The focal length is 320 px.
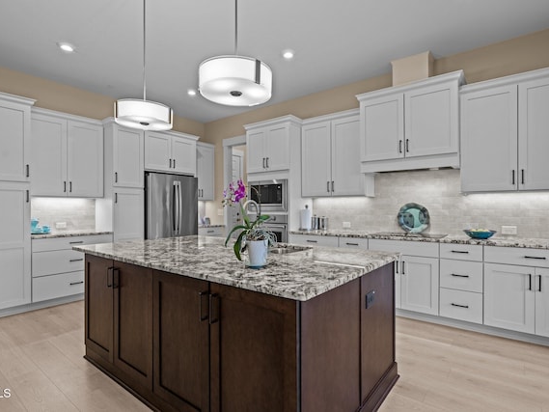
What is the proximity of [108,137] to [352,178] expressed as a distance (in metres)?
3.55

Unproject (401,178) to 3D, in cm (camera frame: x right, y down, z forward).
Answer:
(165, -35, 408)

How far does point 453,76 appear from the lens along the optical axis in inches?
130

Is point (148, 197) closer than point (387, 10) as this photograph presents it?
No

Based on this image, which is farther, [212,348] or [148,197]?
[148,197]

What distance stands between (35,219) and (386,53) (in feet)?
16.1

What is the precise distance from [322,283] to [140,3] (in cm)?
289

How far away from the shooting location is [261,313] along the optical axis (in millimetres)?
1429

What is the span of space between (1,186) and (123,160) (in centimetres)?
146

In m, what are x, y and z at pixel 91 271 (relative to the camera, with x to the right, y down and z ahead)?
(-1.46, 0.52, 2.63)

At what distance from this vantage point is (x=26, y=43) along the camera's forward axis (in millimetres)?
3540

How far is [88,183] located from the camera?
4.65 metres

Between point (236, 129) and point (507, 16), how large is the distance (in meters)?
4.34

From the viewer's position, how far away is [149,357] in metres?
2.03

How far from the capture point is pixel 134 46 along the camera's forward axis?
3.59 meters

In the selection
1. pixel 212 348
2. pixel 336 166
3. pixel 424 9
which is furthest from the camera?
pixel 336 166

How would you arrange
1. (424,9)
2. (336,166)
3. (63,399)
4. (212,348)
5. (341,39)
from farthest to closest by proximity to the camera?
1. (336,166)
2. (341,39)
3. (424,9)
4. (63,399)
5. (212,348)

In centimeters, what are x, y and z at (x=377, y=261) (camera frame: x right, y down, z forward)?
(60, 32, 183)

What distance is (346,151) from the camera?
4.31 metres

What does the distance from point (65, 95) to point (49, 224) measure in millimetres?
1841

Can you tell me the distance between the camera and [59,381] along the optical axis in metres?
2.38

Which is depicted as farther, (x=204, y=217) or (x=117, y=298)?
(x=204, y=217)

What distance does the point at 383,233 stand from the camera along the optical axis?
3.87 metres
